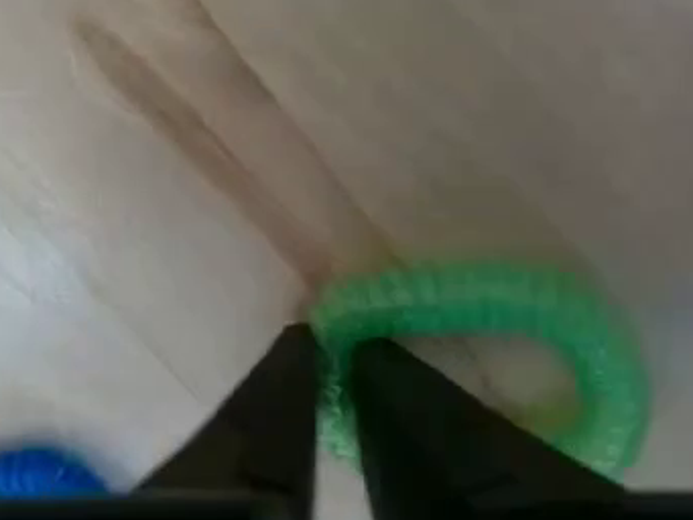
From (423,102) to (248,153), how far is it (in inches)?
0.96

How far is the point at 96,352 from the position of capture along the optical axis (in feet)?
0.35

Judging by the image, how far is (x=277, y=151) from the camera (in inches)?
3.53

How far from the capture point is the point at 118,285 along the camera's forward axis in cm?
10.0

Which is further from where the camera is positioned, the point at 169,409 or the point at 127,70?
the point at 169,409

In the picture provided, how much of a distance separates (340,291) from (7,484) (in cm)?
7.7

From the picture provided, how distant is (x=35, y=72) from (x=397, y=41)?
5.0 centimetres

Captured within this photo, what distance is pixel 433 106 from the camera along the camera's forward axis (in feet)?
0.28

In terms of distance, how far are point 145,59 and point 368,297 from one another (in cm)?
4.5

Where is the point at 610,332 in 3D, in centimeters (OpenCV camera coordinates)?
(3.6, 1.0, 9.6)

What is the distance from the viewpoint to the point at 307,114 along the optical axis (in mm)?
87

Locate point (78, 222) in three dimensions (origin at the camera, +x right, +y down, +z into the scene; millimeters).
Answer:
(-41, -6, 98)

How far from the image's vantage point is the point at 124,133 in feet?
0.30

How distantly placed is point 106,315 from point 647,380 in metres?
0.08

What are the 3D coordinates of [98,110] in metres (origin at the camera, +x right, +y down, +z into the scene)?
(-0.035, -0.021, 0.089)

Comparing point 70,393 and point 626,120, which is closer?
point 626,120

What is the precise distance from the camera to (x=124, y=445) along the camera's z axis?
116 mm

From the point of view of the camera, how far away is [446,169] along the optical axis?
89 millimetres

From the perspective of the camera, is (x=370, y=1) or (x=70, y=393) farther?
(x=70, y=393)

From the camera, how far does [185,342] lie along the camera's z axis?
0.341 ft
